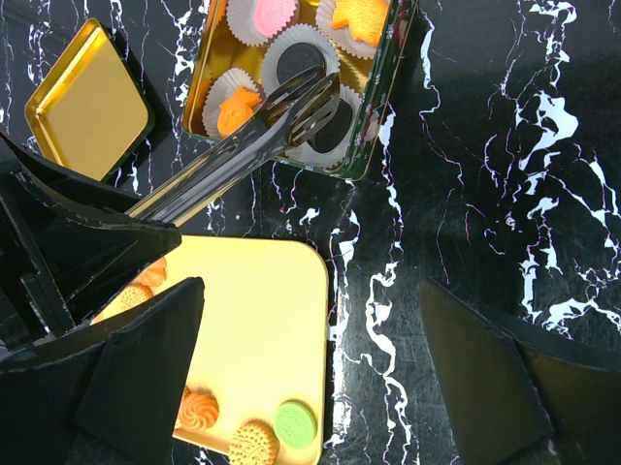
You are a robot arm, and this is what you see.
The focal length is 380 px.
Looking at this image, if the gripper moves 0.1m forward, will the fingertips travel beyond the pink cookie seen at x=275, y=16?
No.
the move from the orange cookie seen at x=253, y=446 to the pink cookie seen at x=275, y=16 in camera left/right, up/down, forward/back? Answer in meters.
right by 0.022, then up by 0.405, then back by 0.016
